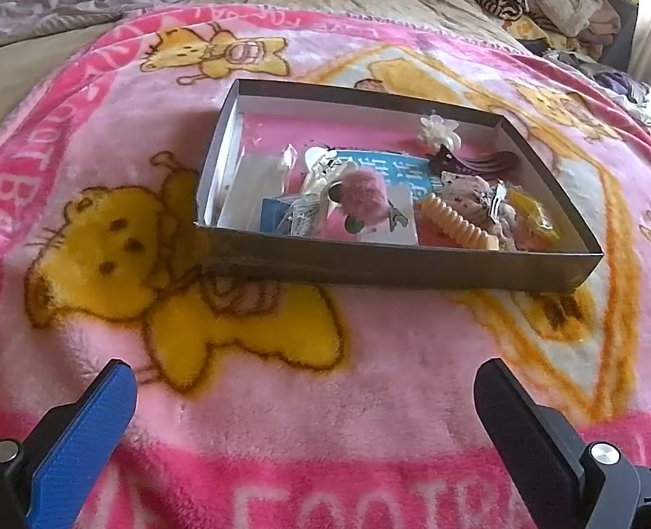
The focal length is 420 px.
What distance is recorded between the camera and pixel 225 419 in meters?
0.21

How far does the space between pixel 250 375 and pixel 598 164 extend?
54.2cm

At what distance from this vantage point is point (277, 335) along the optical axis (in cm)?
24.4

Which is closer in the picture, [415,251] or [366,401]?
[366,401]

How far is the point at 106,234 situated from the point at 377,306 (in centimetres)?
19.5

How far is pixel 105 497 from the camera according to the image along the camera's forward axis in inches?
6.44

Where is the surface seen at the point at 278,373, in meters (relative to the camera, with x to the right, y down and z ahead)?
(-0.026, 0.062, 0.229)

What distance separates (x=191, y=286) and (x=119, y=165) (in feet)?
0.49

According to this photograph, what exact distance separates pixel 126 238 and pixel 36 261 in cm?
6.7

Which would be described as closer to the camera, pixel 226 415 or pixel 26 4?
pixel 226 415

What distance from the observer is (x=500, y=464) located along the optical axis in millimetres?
212

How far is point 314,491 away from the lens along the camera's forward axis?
0.19m

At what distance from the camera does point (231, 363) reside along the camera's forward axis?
22.7 cm

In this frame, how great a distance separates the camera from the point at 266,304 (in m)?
0.26

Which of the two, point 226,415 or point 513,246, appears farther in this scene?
point 513,246

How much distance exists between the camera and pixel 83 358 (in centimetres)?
19.2

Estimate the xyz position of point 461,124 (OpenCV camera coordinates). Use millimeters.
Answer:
(153, -156, 433)

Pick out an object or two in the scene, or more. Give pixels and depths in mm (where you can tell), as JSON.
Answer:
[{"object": "pink cartoon blanket", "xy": [304, 429], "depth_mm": 211}, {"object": "white flower clip", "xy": [439, 130], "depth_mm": 390}, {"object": "shallow grey box", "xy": [392, 272], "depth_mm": 265}, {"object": "beige spiral tie", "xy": [459, 230]}]
